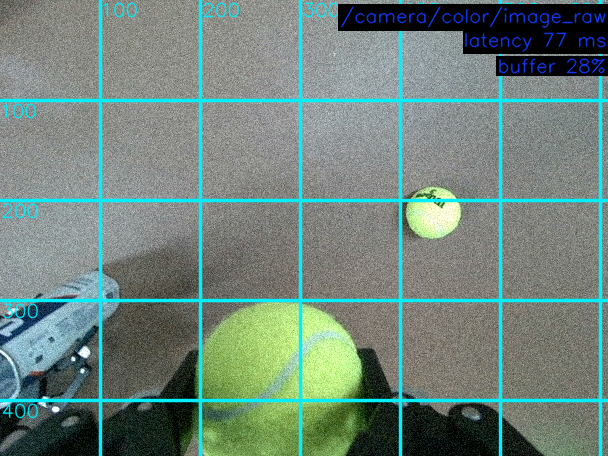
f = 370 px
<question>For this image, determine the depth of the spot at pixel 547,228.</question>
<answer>521 millimetres</answer>
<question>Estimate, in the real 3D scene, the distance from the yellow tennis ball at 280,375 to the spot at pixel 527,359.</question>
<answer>600 millimetres</answer>
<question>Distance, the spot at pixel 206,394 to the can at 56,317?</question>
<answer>395 millimetres</answer>
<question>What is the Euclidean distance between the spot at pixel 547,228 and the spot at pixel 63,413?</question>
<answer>591 millimetres</answer>
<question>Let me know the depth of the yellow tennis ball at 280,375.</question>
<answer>111 millimetres</answer>
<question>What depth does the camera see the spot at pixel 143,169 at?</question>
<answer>508 millimetres</answer>
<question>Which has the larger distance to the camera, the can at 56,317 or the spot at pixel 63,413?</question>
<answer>The can at 56,317</answer>
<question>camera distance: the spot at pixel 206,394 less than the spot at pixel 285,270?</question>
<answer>Yes</answer>
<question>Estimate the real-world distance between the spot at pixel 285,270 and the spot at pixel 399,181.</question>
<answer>205 millimetres</answer>
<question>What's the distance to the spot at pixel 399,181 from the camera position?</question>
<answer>509 millimetres</answer>
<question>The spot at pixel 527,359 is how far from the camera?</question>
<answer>569 millimetres</answer>
